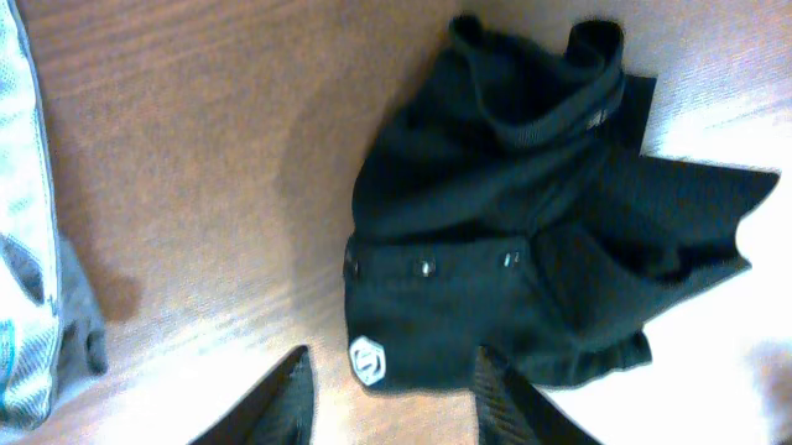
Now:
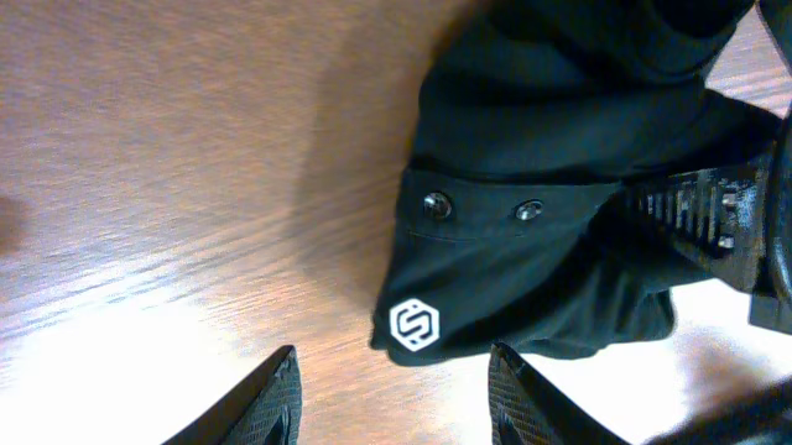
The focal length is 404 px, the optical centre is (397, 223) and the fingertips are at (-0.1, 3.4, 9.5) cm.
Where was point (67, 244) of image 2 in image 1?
[166, 308]
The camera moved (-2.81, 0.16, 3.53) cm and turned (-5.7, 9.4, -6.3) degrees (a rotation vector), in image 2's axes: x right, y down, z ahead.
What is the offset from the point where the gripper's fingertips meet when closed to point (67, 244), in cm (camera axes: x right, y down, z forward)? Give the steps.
Match in image 1: (166, 308)
Lens distortion: small
With the camera's turn undone = (166, 308) rotated by (5.7, -9.4, 6.3) degrees = (65, 242)
Disparity in x = 65 - 67 = -2 px, too small to triangulate
Estimated depth ≈ 18.3 cm
Right of the camera ≈ -15.2 cm
Down from the camera ≈ 1.0 cm
From the fingertips = (right, down, depth) - fingertips = (-15.2, 1.0, 18.3) - (-0.1, 3.4, 9.5) = (-15.1, -2.4, 8.8) cm
Between the fingers? no
